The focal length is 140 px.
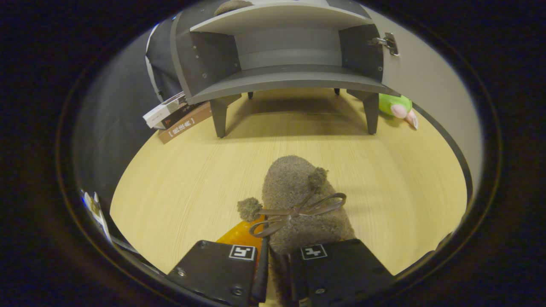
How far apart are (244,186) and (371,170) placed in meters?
0.20

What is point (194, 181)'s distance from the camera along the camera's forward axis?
8.82 inches

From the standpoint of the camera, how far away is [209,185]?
21.3cm

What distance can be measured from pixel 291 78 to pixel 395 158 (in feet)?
0.78

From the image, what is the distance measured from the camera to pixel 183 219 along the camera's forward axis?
6.51 inches

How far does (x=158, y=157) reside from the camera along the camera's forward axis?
30.4cm

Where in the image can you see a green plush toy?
[399, 107]

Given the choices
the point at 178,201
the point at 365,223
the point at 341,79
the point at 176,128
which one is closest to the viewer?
the point at 365,223

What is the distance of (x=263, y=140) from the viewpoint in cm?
28.2

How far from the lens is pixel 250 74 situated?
0.835 feet

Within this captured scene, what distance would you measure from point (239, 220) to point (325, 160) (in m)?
0.17

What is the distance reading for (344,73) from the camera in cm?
21.0

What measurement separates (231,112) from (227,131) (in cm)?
12.7

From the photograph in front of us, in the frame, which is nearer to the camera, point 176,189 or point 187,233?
point 187,233

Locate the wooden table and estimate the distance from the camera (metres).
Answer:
(179,183), 0.226 metres

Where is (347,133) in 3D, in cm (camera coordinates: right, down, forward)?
(14.4, -6.1, 26.1)

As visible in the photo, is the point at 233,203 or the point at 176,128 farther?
the point at 176,128

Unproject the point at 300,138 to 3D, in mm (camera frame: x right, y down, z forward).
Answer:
(45, -45, 268)

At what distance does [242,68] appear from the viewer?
36.0 centimetres
